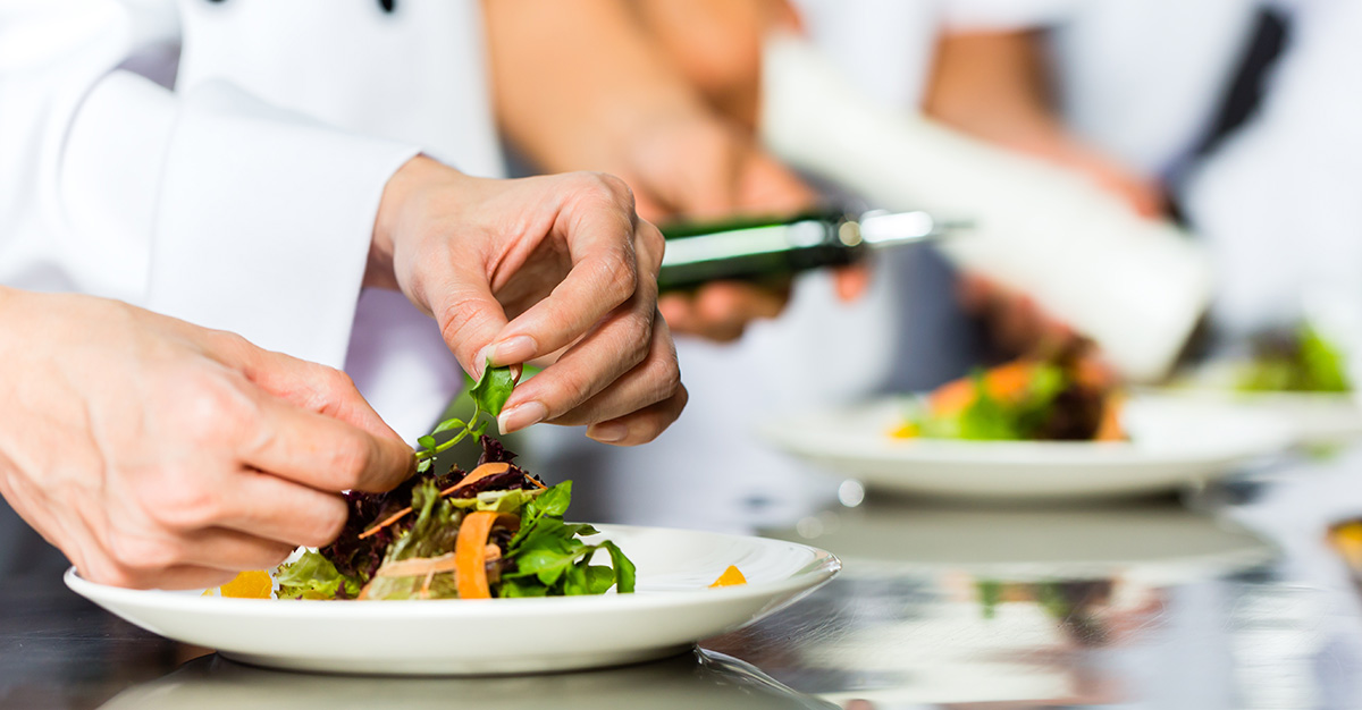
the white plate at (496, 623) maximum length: 270 millimetres
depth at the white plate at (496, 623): 631 millimetres
